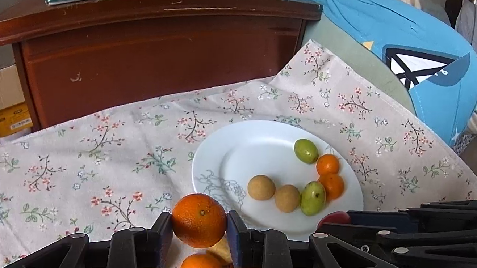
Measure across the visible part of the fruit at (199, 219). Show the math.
True size ≈ 3.1 cm
Edges: (199, 194), (199, 248)
Size in pixels = 248 - 194 = 54 px
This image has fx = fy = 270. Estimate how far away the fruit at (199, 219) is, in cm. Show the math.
Distance = focal length × true size / size in pixels = 270 × 3.1 / 54 = 15.5 cm
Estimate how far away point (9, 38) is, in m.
0.22
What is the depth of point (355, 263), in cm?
7.4
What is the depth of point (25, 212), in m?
0.24
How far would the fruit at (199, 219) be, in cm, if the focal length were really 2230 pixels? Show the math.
Distance = focal length × true size / size in pixels = 2230 × 3.1 / 54 = 128.0 cm
